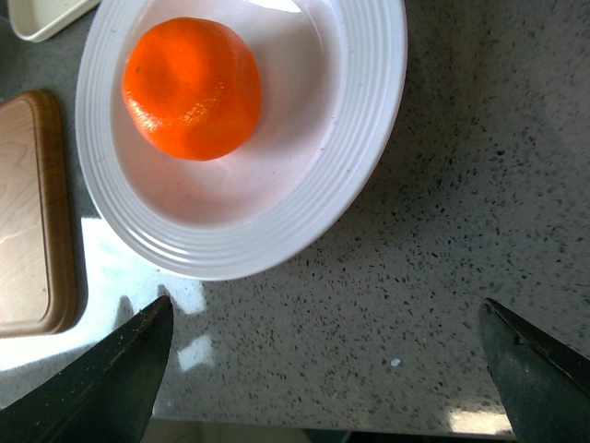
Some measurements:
Does reaching the wooden board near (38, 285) mean moving the hand left or right?
(1) left
(2) right
1
The orange is on the left or the right of the end effector?
(1) right
(2) left
2
Measure the gap from the fingertips to the plate near (228, 217).
(1) 0.124 meters
(2) 0.087 meters
1
As the gripper's camera sees it, which way, up or down, to aim at the orange?
(1) down
(2) up
2
How much does the wrist need to advance for the fingertips to be even with the orange?
(1) 0.212 meters
(2) 0.111 meters
(3) 0.058 meters
2
How far ahead along the tool axis is the wooden board from the TCP?
(1) 0.325 meters
(2) 0.086 meters
(3) 0.167 meters
3
